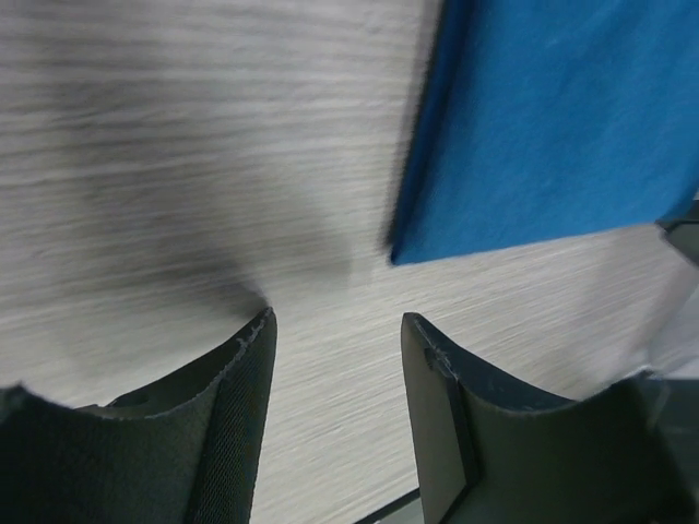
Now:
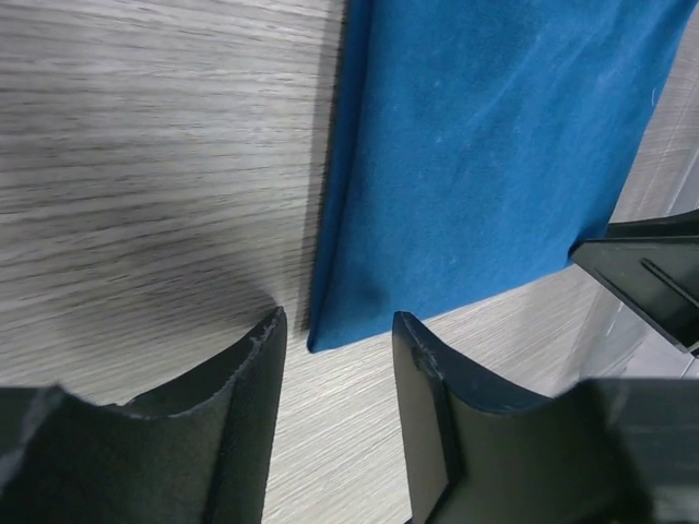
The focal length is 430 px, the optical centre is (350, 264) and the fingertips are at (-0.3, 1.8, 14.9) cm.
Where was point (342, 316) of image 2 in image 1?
[429, 229]
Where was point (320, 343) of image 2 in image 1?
[403, 255]
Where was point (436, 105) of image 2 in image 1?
[554, 2]
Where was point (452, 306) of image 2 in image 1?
[537, 236]
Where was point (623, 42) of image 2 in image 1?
out of view
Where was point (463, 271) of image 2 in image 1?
[555, 197]
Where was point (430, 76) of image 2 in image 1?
out of view
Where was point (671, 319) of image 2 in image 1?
out of view
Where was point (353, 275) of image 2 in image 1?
[445, 183]
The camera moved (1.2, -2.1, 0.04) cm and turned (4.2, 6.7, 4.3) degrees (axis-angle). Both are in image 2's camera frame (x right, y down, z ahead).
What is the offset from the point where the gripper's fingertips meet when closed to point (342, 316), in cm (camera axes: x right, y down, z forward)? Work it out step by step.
Match in image 1: (429, 229)
Lens distortion: small
With the camera's turn undone = (429, 229) rotated by (-4.2, -6.7, -4.3) degrees = (376, 257)
Parallax in y = 257 − 316 = -59 px
Pixels from centre = 257 − 264 = -7 px
Depth = (focal length × move down − pixels from centre × move ahead) ÷ parallax = (430 × (-2.1) − (-7) × 0.04) ÷ (-59) = (-903 − (-0.28)) ÷ (-59) = -902.72 ÷ (-59) = 15.3 cm
Right of the camera = (x − centre x) × depth ÷ focal length = (342 − 350) × 15.3 ÷ 430 = -0.3 cm
Down from the camera = (y − centre y) × depth ÷ focal length = (316 − 264) × 15.3 ÷ 430 = 1.9 cm
Offset = (right, down, depth) − fingertips = (-0.3, 1.9, 15.3) − (-0.3, 1.8, 14.9) = (0.0, 0.1, 0.4) cm
Between the fingers? yes
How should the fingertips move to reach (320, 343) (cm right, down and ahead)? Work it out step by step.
Match in image 1: (403, 255)
Lens distortion: small
With the camera's turn undone = (403, 255) rotated by (-4.2, -6.7, -4.3) degrees = (353, 284)
Parallax in y = 284 − 343 = -59 px
Pixels from centre = 284 − 264 = 20 px
Depth = (focal length × move down − pixels from centre × move ahead) ÷ parallax = (430 × (-2.1) − 20 × 0.04) ÷ (-59) = (-903 − 0.8) ÷ (-59) = -903.8 ÷ (-59) = 15.3 cm
Right of the camera = (x − centre x) × depth ÷ focal length = (320 − 350) × 15.3 ÷ 430 = -1.1 cm
Down from the camera = (y − centre y) × depth ÷ focal length = (343 − 264) × 15.3 ÷ 430 = 2.8 cm
Offset = (right, down, depth) − fingertips = (-1.1, 2.8, 15.3) − (-0.3, 1.8, 14.9) = (-0.8, 1.0, 0.4) cm
Between the fingers? yes
